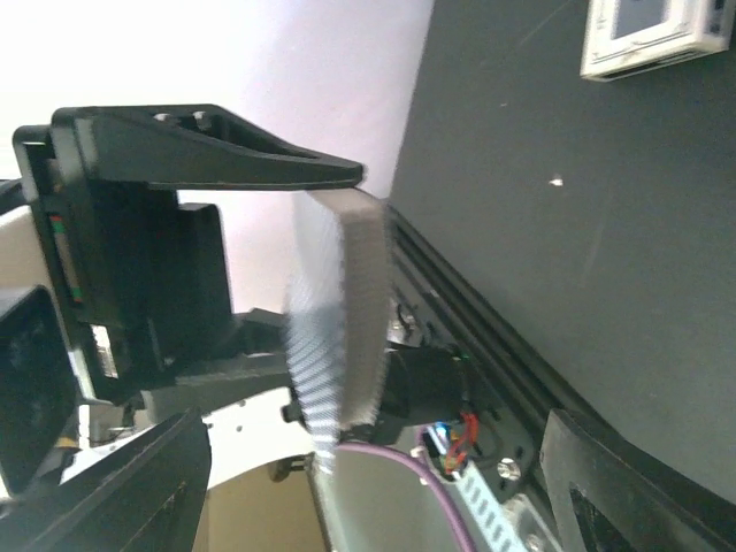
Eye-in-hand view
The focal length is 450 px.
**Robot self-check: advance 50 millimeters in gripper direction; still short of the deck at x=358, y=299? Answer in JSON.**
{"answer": false}

